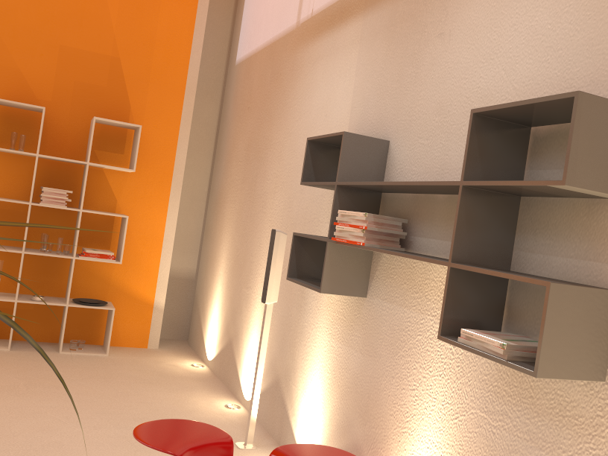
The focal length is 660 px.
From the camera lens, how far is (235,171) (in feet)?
19.2

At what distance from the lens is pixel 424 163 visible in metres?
2.94

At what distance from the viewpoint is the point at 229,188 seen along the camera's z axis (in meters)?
5.97

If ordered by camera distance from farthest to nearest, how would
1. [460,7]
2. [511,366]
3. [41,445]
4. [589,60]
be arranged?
[41,445]
[460,7]
[589,60]
[511,366]

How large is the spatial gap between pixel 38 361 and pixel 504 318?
161 inches

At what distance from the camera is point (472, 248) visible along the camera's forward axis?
7.39 ft

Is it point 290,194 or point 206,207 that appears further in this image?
point 206,207

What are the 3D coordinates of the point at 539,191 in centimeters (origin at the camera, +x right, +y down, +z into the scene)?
(74, -11, 205)

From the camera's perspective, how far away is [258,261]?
4923 mm

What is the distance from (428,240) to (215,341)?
3299mm

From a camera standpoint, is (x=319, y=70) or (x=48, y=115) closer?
(x=319, y=70)

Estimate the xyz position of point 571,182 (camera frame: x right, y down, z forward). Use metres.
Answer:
(0.73, -0.12, 1.78)

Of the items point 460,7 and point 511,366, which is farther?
point 460,7

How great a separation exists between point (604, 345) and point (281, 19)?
4023 millimetres

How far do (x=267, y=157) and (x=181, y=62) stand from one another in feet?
5.67

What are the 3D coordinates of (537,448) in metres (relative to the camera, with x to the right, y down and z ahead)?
(0.74, 0.70, 2.08)

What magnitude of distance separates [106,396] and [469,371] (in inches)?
117

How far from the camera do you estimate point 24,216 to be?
227 inches

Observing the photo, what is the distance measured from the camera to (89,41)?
5864 mm

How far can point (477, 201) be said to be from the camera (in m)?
2.25

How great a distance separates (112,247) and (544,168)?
182 inches

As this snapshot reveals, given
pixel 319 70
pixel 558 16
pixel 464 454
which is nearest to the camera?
pixel 558 16

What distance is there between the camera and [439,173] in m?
2.81
